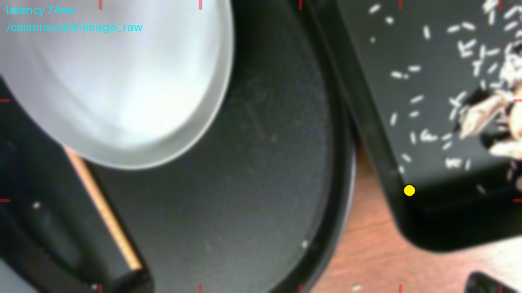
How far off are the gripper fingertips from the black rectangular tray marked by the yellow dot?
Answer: About 140 mm
